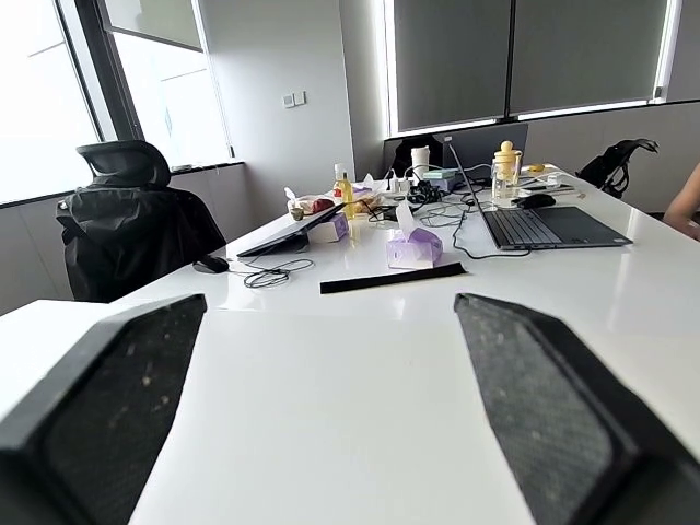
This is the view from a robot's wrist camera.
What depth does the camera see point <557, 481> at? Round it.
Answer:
6 cm.
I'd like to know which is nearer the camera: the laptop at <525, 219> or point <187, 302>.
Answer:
Point <187, 302>.
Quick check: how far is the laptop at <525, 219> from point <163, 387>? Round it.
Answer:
100 cm.
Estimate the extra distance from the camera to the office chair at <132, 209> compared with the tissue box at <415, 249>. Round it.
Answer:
21 cm.
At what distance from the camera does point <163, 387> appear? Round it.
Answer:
8 cm.
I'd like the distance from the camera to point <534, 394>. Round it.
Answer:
7 cm.
